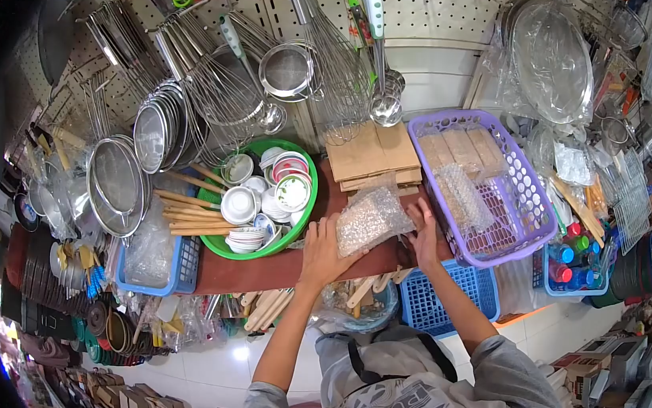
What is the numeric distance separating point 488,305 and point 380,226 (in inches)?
31.70

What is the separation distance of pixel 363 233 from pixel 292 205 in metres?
0.191

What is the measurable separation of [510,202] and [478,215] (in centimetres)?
22.0

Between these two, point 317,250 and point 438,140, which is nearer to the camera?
point 317,250

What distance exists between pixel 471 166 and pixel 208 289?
83.2cm

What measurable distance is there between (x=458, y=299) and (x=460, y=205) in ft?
0.747

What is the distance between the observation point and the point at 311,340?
128.5 centimetres

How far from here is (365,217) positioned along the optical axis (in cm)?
47.4

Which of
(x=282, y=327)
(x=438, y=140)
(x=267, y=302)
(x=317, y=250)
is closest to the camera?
(x=282, y=327)

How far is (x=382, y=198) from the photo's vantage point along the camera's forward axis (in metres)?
0.470

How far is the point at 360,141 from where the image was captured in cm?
58.9

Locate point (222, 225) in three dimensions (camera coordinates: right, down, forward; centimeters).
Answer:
(-26.7, 5.3, 58.8)

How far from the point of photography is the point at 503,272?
902mm

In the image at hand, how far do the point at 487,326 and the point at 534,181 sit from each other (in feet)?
1.379

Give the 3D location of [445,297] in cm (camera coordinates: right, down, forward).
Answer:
(23.9, 18.7, 42.5)

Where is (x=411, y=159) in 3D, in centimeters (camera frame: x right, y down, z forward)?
(20.4, -10.9, 56.1)

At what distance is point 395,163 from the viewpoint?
56.0 centimetres

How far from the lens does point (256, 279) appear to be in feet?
2.110

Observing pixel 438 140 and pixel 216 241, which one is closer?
pixel 216 241

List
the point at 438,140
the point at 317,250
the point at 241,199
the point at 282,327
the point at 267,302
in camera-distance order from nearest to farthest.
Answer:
the point at 282,327 → the point at 317,250 → the point at 241,199 → the point at 438,140 → the point at 267,302

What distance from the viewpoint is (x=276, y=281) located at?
0.641m

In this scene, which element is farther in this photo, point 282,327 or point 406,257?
point 406,257

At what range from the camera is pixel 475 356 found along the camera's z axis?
1.068 ft
